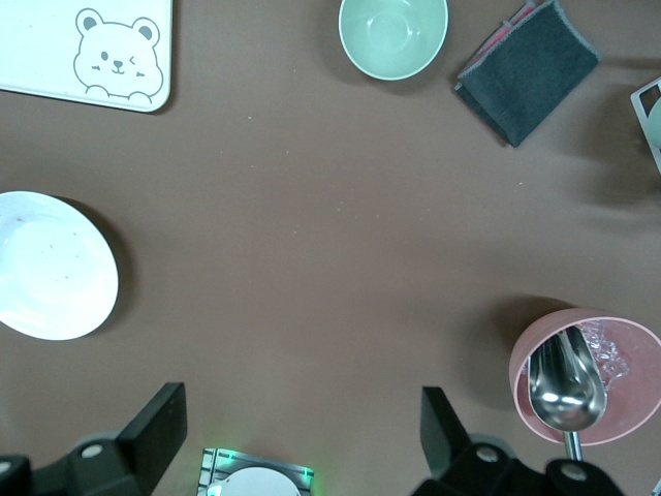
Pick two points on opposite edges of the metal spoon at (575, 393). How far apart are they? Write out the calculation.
Actual size ≈ 9.8 cm
Endpoints: (535, 412), (602, 382)
Size in the image = √((602 − 535)² + (412 − 382)²) = 73 px
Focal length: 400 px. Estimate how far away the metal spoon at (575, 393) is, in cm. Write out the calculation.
Distance = focal length × actual size / size in the image = 400 × 9.8 / 73 = 53.7 cm
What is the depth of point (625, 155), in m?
0.519
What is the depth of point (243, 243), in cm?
57.7
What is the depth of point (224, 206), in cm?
56.1
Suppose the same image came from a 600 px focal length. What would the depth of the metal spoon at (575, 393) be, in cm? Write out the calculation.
Distance = focal length × actual size / size in the image = 600 × 9.8 / 73 = 80.5 cm
